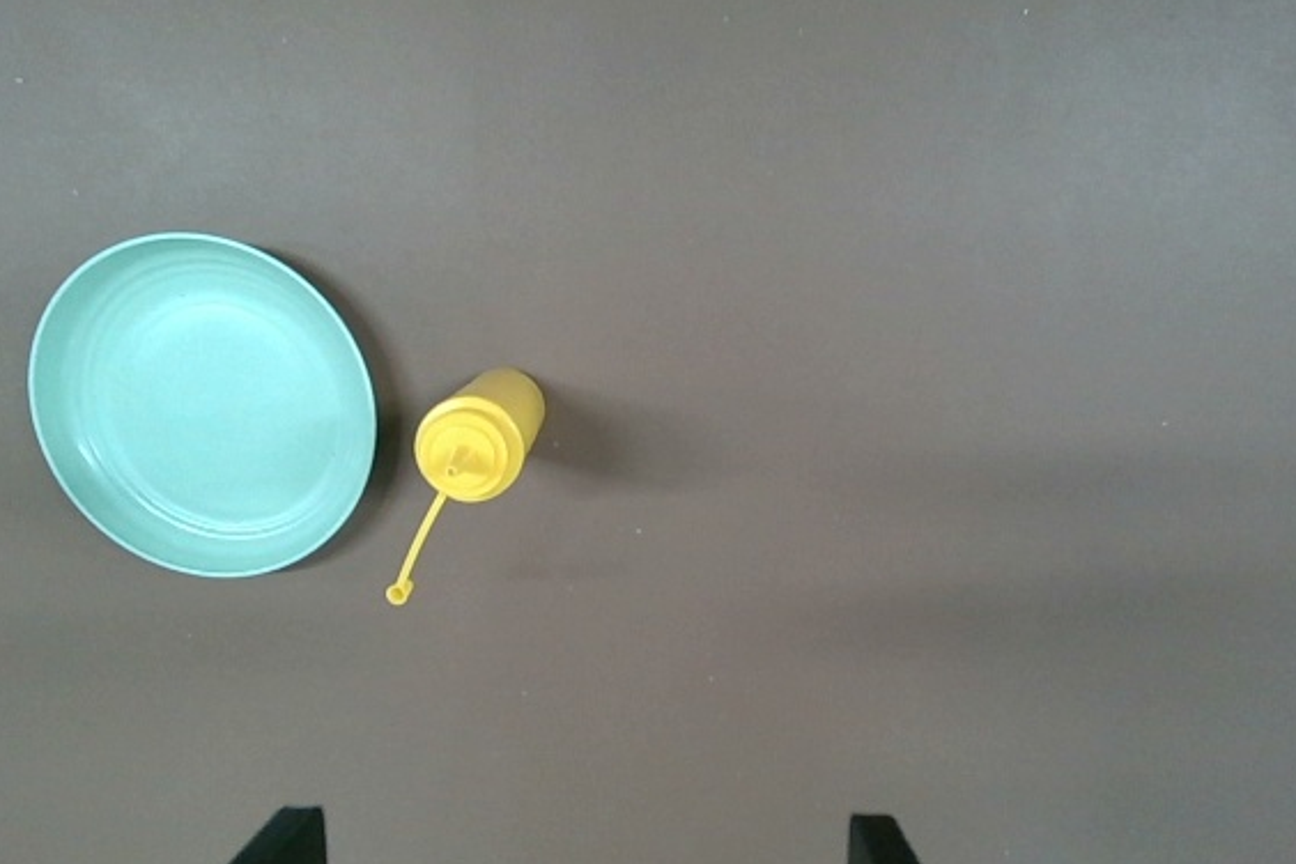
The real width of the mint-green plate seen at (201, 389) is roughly 199 millimetres.
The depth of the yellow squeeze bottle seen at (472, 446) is 380 millimetres.
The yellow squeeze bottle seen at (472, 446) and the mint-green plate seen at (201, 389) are 242 millimetres apart.
